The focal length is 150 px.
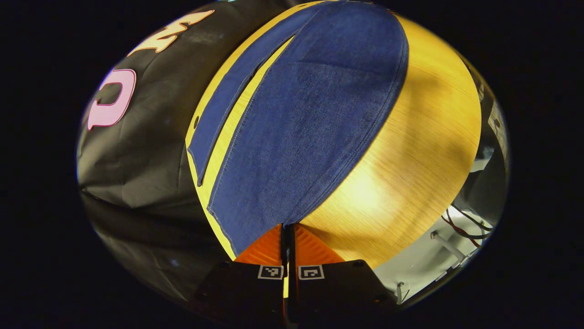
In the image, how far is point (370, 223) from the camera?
96mm

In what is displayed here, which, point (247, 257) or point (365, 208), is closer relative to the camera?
point (247, 257)

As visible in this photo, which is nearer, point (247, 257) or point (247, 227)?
point (247, 257)

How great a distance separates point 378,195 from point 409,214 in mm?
33

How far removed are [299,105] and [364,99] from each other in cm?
7.0

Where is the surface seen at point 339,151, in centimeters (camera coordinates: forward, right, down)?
(11.7, 4.0, -1.5)

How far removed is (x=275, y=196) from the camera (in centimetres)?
15.6

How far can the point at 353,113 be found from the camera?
0.111m

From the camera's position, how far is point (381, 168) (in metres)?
0.096

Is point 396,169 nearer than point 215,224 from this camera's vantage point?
Yes

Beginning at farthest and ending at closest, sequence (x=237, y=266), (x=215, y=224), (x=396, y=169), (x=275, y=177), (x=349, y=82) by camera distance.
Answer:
(x=215, y=224) > (x=275, y=177) > (x=349, y=82) > (x=396, y=169) > (x=237, y=266)

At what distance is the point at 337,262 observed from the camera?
72 mm

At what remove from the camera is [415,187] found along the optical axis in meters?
0.077

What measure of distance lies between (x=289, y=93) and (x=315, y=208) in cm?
14.8

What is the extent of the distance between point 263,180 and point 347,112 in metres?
0.125

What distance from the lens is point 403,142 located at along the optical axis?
0.281 ft

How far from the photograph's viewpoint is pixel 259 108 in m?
0.188

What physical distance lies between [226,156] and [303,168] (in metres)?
0.157

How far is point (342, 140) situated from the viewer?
11.6cm

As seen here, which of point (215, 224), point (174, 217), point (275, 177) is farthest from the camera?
point (174, 217)

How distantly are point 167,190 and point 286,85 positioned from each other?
2.257 ft

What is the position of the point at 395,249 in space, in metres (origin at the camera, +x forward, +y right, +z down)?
(0.077, 0.083, 0.075)

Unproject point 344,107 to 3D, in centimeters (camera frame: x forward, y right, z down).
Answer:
(11.6, 4.8, -6.2)
